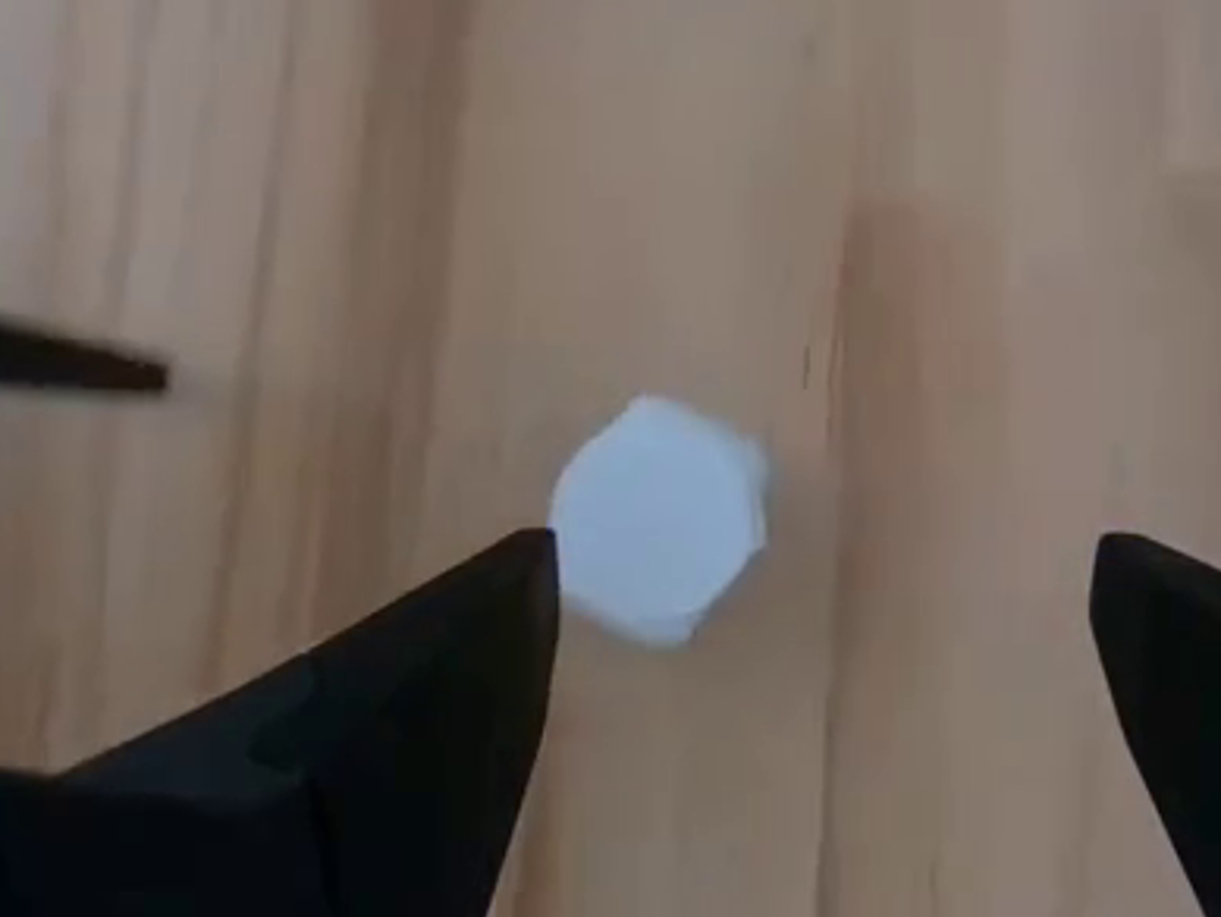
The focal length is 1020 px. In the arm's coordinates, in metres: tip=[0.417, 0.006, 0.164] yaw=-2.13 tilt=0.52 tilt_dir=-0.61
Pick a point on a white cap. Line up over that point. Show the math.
White cap: at (660, 522)
Spot straight below the gripper: (776, 591)
Gap right in the image ~ -0.026 m
Gap up in the image ~ 0.013 m
Image right, in the arm's axes = (cos(yaw), sin(yaw)) = (cos(-2.13), sin(-2.13)) = (-0.531, -0.848)
Image up, in the arm's axes = (-sin(yaw), cos(yaw)) = (0.848, -0.531)
Move = gap right * image right + gap up * image up = -0.026 * (-0.531, -0.848) + 0.013 * (0.848, -0.531) = (0.025, 0.015) m
Goal = tip + move = (0.417, 0.006) + (0.025, 0.015) = (0.442, 0.021) m
Distance to move = sqrt(0.025**2 + 0.015**2) = 0.029 m
Lined up before the move (within 0.02 m)? 0.029 >= 0.02, so no
